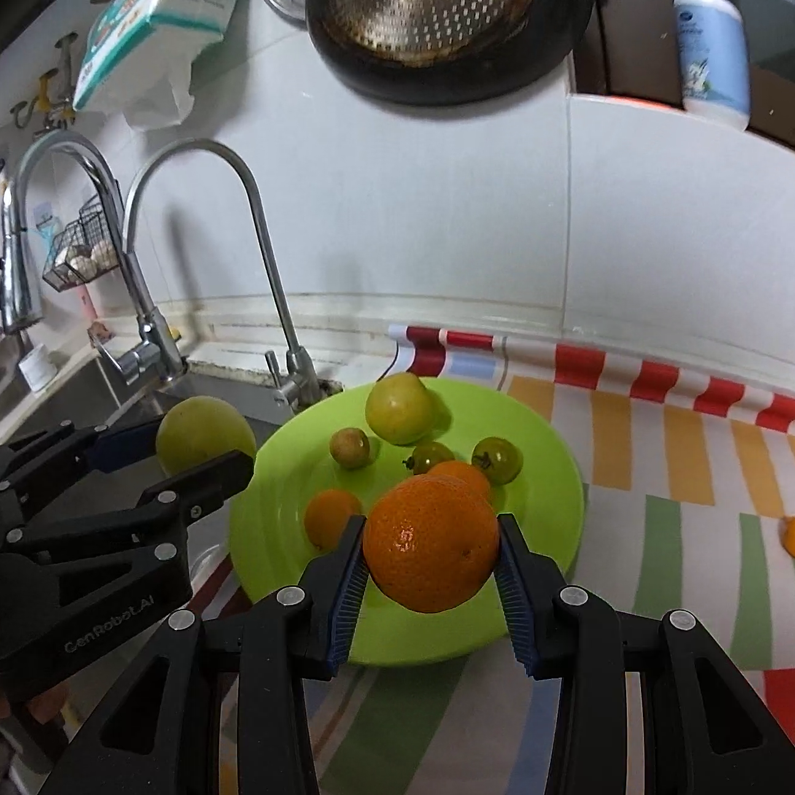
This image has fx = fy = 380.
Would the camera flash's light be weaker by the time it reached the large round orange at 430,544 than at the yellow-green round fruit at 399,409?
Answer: no
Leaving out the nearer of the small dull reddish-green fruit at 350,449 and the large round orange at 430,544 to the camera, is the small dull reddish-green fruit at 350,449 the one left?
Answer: yes
